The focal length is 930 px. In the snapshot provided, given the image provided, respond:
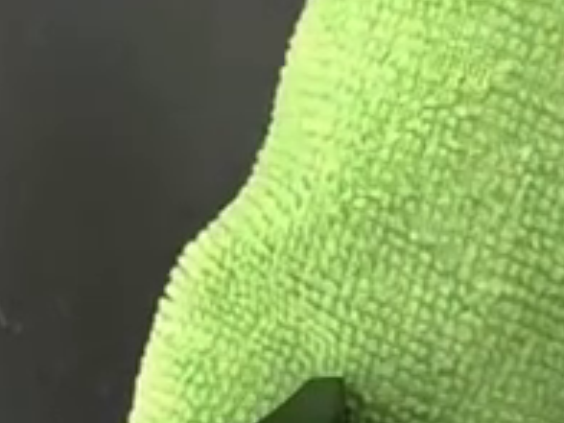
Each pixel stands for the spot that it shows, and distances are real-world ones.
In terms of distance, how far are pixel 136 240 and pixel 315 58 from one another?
70 millimetres

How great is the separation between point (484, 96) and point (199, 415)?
0.048 metres

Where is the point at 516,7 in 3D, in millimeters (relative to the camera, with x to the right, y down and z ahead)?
(27, -24, 107)

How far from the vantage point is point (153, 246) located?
0.170 m

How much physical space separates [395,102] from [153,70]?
3.39 inches

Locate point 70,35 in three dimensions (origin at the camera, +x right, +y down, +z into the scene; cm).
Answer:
(-4.1, -3.5, 19.7)

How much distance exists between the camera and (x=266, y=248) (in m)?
0.108

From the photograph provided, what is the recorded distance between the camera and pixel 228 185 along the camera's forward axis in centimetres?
16.7

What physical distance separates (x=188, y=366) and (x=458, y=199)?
0.036 meters

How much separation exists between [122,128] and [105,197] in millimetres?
14

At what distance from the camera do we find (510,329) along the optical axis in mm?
101

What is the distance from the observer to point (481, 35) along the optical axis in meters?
0.107

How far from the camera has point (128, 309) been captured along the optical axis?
169mm

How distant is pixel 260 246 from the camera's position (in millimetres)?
108

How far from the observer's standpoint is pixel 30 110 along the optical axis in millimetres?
196

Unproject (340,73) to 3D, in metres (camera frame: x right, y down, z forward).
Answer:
(0.007, -0.016, 0.111)

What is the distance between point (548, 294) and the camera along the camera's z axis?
101 millimetres
